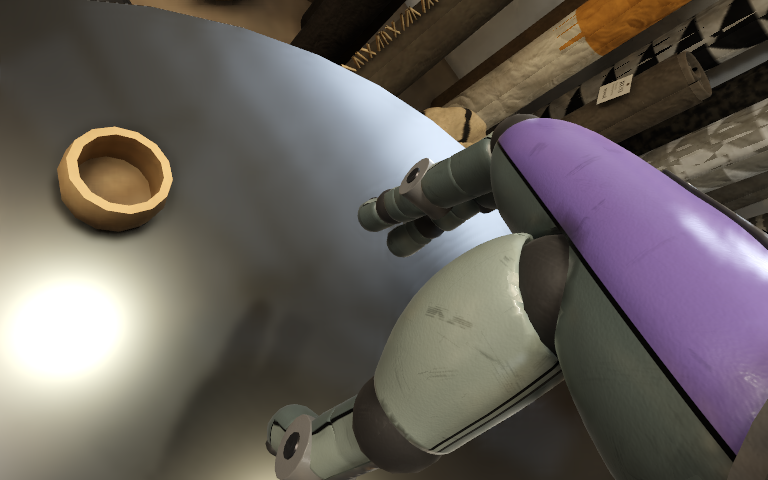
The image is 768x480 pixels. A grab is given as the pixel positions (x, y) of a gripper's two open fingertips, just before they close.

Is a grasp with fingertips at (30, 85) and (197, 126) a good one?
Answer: No

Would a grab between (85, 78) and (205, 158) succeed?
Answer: No

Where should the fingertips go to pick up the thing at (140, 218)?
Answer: [[35, 152], [182, 216]]

